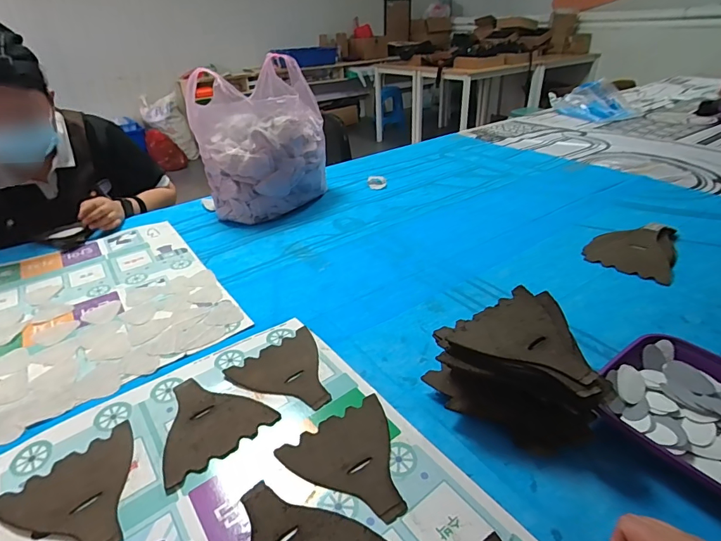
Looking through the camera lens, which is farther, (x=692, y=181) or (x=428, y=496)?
(x=692, y=181)

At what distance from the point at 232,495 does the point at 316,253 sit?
483 mm

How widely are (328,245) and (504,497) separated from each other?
1.827ft

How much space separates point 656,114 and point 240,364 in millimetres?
1769

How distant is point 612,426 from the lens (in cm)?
43.4

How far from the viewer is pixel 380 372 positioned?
54.8 centimetres

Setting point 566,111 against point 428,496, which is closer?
point 428,496

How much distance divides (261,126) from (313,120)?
13.6cm

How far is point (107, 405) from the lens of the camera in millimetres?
511

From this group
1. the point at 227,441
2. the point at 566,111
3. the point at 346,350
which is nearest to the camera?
the point at 227,441

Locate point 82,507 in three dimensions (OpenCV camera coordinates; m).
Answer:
(-0.273, 0.233, 0.411)

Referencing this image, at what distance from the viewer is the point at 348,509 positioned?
399 mm

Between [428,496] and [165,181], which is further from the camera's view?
[165,181]

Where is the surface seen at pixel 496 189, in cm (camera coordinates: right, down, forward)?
(34.2, -20.5, 105.1)

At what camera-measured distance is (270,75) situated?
1.005 m

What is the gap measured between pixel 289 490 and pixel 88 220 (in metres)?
0.807

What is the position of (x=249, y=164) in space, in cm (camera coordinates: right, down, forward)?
(-23.9, -22.9, 90.3)

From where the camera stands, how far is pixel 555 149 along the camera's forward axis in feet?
4.381

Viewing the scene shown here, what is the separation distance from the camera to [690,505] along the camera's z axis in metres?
0.393

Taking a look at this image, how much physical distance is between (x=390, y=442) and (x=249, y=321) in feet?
0.982

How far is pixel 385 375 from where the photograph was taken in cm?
54.4

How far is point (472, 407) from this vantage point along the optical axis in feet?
1.537

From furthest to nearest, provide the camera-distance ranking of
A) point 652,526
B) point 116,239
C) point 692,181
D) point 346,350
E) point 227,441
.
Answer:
1. point 692,181
2. point 116,239
3. point 346,350
4. point 227,441
5. point 652,526
